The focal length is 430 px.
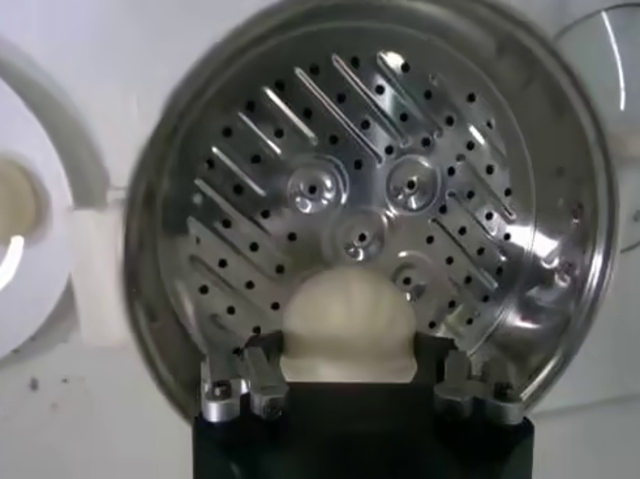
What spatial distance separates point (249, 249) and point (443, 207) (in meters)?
0.143

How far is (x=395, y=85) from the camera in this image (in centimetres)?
28.4

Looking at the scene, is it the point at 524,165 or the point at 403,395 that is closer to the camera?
the point at 403,395

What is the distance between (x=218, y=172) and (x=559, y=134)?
0.224m

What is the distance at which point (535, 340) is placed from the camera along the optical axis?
29.7cm

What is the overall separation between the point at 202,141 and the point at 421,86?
149 mm

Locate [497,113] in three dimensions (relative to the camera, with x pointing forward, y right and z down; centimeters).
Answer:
(29.5, 12.4, -8.8)

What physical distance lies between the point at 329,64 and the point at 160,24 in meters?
0.194

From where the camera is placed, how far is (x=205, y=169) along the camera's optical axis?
271mm

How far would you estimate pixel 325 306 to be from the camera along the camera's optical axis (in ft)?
0.767

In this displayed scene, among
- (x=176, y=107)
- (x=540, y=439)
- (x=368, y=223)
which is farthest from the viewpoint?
(x=540, y=439)

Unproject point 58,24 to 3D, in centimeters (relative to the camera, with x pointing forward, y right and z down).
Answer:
(36.2, -22.1, -18.2)

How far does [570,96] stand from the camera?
0.249 metres

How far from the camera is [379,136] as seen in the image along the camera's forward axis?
289mm

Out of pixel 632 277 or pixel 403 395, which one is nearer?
pixel 403 395

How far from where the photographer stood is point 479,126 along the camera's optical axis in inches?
11.79

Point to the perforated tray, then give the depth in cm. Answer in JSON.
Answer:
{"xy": [356, 221], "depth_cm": 30.0}

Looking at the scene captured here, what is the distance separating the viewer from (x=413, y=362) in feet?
0.742
